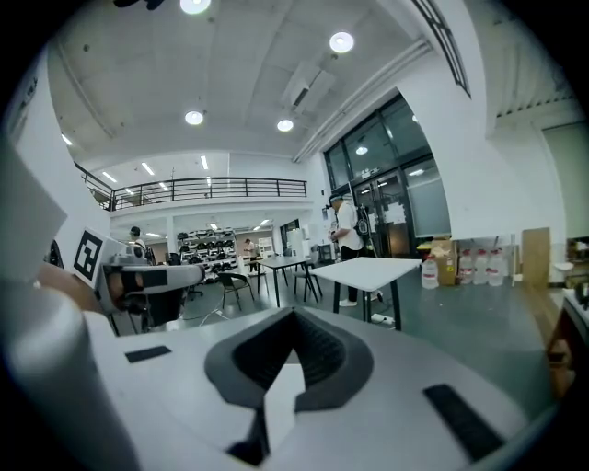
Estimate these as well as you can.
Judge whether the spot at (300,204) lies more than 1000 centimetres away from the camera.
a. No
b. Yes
a
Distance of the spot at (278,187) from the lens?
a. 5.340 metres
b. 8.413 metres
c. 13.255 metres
a
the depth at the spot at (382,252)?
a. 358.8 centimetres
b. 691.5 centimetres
a
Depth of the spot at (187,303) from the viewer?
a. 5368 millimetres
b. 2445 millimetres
b
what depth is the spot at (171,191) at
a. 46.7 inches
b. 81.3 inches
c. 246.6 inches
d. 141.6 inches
d
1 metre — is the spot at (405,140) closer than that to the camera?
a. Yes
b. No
b
